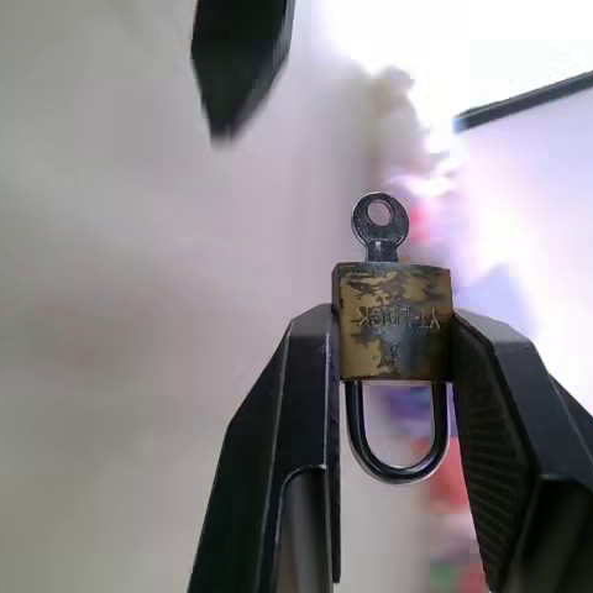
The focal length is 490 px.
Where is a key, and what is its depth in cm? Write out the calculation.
Position in the image: (379, 229)
Opposite edges: (350, 225), (407, 228)
Size in pixels = sqrt((407 - 350)**2 + (228 - 225)**2) = 57 px
True size ~ 1.4 cm
Depth = focal length * true size / size in pixels = 490 * 1.4 / 57 = 12.0 cm
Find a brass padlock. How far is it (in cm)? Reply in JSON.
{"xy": [395, 324], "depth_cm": 9.5}
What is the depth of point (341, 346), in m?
0.095
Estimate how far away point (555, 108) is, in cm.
87.6
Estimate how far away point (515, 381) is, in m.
0.067
